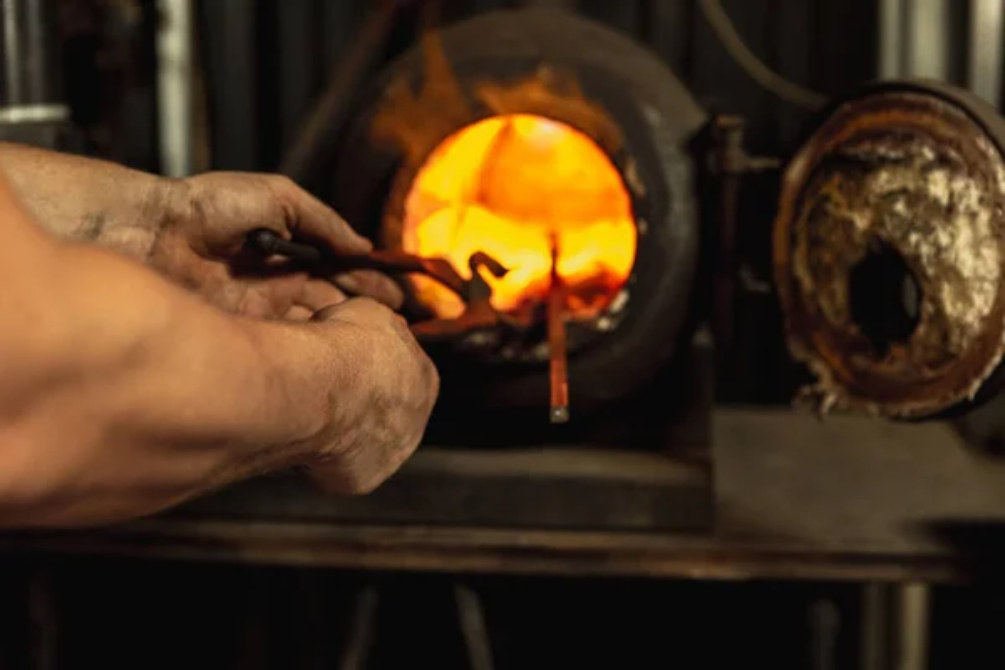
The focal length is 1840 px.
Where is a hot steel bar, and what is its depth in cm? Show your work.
Location: (556, 344)
Edges: (553, 240), (560, 422)
Span in the image = √((560 - 553)² + (422 - 240)²) = 182 px
Real span ≈ 15.1 cm
Distance from the camera = focal length · real span / span in the image = 1840 · 15.1 / 182 = 152.7 cm
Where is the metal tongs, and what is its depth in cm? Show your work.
Location: (407, 265)
Edges: (250, 235), (528, 325)
Span in the image = √((528 - 250)² + (325 - 235)²) = 292 px
Real span ≈ 24.7 cm
Distance from the camera = focal length · real span / span in the image = 1840 · 24.7 / 292 = 155.6 cm
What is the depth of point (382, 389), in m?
1.281
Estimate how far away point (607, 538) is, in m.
1.593
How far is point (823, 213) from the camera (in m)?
1.564
